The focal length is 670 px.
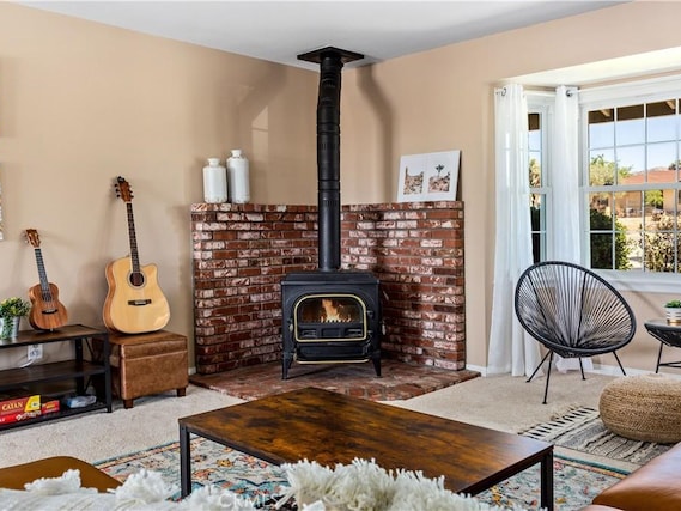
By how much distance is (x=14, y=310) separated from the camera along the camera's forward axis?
151 inches

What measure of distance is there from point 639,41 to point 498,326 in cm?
208

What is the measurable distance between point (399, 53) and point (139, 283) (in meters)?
2.62

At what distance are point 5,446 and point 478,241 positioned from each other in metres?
3.26

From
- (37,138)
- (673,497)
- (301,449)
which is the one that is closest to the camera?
(673,497)

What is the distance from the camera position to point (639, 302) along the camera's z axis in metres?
4.69

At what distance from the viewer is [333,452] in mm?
2085

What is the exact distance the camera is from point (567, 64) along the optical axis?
172 inches

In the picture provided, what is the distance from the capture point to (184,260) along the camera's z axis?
16.1 feet

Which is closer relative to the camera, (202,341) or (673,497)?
(673,497)

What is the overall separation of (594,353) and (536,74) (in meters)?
1.94

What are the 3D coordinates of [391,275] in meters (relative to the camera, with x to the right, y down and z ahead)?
(0.41, 0.16, 5.40)

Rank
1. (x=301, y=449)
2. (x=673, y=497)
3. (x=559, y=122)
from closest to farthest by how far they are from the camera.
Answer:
(x=673, y=497)
(x=301, y=449)
(x=559, y=122)

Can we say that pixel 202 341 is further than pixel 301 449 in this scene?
Yes

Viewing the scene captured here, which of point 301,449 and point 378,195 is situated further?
point 378,195

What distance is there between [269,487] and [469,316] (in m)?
2.63

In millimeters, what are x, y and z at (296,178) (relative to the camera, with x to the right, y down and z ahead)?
(-371, -643, 5665)

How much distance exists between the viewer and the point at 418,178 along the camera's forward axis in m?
5.24

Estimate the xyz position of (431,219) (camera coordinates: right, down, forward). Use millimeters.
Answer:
(687, -271, 5073)

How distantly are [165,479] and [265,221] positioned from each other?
8.90ft

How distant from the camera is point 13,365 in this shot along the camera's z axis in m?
4.06

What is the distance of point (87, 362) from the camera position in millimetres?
4276

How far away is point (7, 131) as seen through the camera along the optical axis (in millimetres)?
4035
